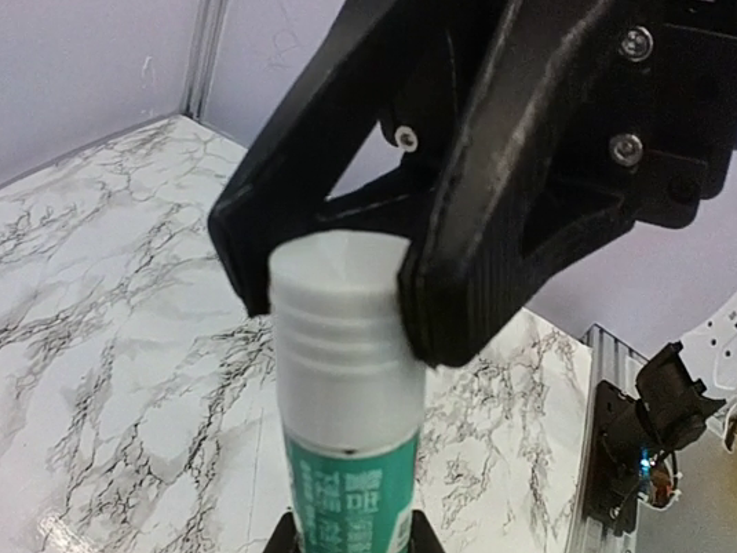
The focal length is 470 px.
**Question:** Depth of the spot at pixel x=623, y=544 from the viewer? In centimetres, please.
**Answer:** Its depth is about 36 cm.

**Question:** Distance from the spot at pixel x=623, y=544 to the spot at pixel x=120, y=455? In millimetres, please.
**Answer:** About 460 mm, straight-line.

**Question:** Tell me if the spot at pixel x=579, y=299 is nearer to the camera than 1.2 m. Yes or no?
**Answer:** Yes.

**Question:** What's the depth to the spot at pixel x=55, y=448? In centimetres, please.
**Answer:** I'd estimate 26 cm.

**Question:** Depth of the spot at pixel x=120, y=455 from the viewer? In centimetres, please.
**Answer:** 28 cm.

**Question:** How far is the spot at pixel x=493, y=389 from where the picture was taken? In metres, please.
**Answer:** 0.46 m from the camera.

